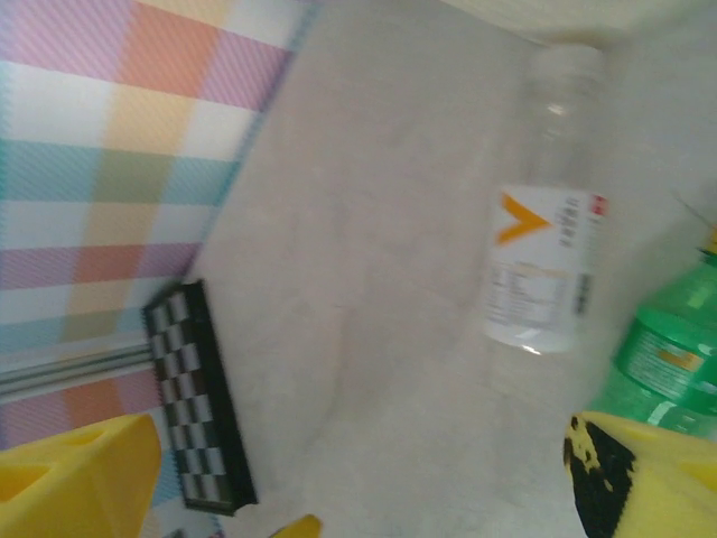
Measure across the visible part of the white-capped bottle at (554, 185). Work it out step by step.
Real size: about 18.8 cm
Edge pixels: (523, 348), (581, 45)
Size in pixels = sqrt((581 - 523)^2 + (348 - 45)^2) = 309 px
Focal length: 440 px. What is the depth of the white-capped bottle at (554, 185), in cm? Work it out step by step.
Depth = focal length * real size / size in pixels = 440 * 18.8 / 309 = 26.8 cm
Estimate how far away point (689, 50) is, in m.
0.255
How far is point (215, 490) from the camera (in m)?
0.657
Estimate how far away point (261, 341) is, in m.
0.603
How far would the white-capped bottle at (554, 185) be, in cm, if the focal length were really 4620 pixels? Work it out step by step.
Depth = focal length * real size / size in pixels = 4620 * 18.8 / 309 = 281.1 cm
